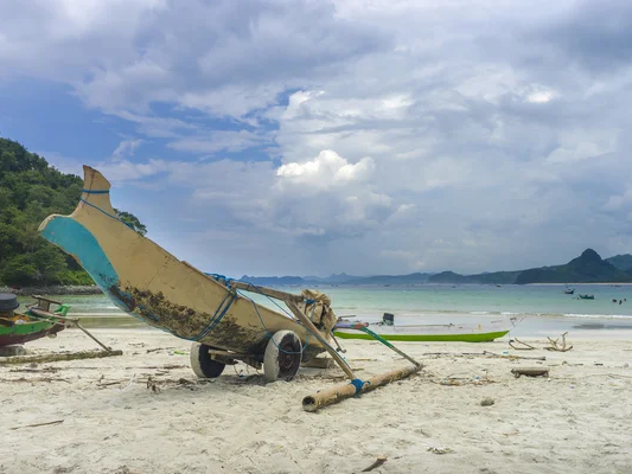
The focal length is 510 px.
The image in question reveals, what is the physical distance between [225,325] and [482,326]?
1250cm

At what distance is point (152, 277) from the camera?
5.91 metres

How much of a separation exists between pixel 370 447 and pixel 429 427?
0.95 m

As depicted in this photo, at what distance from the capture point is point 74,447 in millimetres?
4376

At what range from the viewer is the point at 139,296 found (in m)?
5.86

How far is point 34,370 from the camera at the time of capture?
8556 millimetres

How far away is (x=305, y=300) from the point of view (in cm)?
808

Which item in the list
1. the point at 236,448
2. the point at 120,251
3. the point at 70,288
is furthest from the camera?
the point at 70,288

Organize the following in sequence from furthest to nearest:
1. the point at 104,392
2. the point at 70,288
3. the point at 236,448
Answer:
1. the point at 70,288
2. the point at 104,392
3. the point at 236,448

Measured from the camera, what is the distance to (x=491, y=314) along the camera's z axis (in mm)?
34108

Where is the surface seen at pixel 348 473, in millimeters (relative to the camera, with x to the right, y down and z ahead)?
(247, 1828, 3928)

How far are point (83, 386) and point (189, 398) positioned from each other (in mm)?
1842

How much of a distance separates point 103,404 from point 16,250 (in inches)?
2673

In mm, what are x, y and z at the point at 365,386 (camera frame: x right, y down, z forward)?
(675, 2035, 6895)

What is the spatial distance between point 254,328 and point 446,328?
11.3 m

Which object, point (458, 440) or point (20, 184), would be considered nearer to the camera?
point (458, 440)

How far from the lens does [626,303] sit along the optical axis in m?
46.1

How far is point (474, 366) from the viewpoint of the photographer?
376 inches

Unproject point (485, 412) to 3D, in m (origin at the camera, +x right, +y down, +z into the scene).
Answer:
(1.94, 2.01, 5.81)

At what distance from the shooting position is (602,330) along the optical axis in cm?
2225

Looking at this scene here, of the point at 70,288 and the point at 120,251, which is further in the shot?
the point at 70,288

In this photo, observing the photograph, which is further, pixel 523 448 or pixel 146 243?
pixel 146 243

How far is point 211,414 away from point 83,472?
70.3 inches
